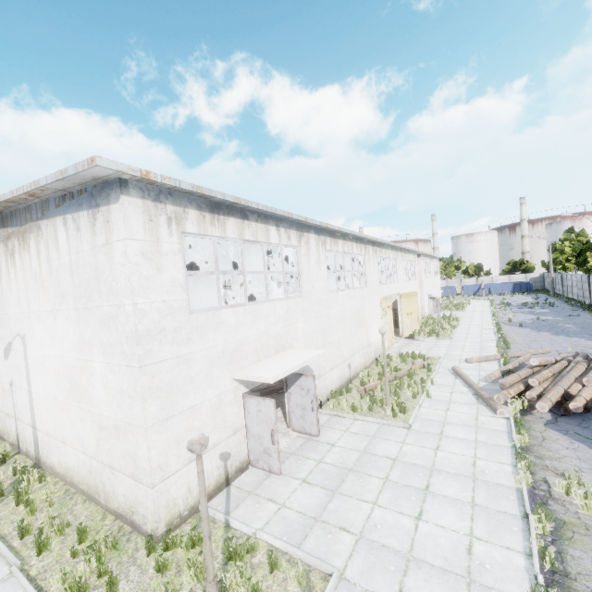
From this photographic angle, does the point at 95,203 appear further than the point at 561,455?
No

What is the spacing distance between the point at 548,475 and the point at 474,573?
3992 mm

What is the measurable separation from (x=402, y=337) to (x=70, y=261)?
2404 cm

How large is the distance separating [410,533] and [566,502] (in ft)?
12.3

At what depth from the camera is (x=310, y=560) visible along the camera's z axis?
5.69 m

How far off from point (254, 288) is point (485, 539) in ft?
99.4

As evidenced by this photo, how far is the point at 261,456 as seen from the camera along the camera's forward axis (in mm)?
8719

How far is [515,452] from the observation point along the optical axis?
8633mm

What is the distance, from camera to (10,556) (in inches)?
250

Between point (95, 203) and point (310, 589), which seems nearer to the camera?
point (310, 589)

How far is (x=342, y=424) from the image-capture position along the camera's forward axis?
37.0 feet

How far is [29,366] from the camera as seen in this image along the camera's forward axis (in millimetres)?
9992

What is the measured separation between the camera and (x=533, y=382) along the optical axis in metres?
11.7

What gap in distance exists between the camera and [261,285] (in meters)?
35.4

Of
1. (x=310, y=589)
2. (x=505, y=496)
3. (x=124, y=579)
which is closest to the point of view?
(x=310, y=589)

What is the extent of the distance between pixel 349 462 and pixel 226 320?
5.60 meters

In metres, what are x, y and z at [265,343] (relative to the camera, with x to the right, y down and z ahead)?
(-1.01, 1.61, 9.99)

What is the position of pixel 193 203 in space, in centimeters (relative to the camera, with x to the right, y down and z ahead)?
(-269, -242, 779)

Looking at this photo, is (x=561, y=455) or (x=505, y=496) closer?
(x=505, y=496)

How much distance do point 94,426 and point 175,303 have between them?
3.97 metres

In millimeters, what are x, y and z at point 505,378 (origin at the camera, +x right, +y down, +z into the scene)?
(8206, 3243, 11594)

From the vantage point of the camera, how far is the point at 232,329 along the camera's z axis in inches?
344

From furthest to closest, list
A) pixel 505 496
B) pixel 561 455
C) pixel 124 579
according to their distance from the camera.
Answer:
pixel 561 455, pixel 505 496, pixel 124 579
